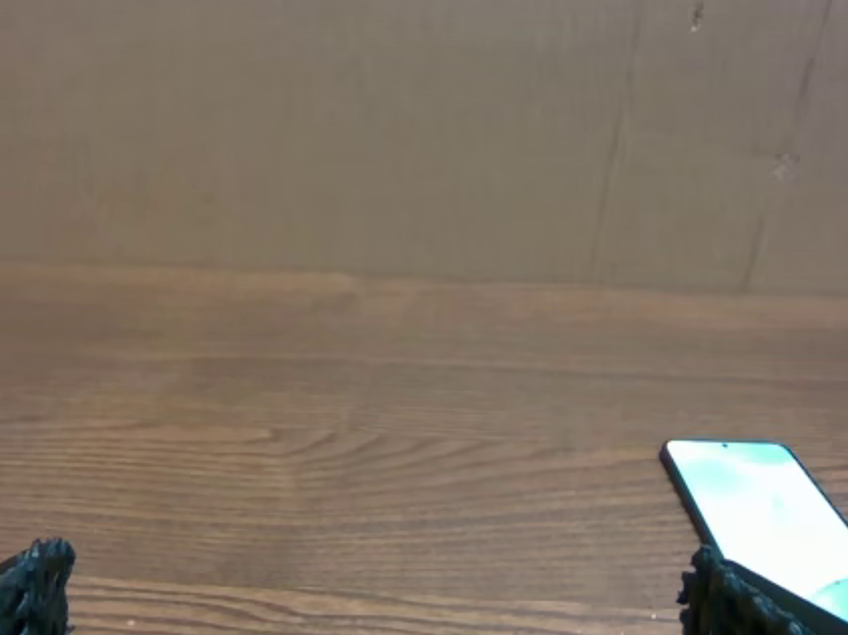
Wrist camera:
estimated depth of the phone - 33.6 cm
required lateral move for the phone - Right
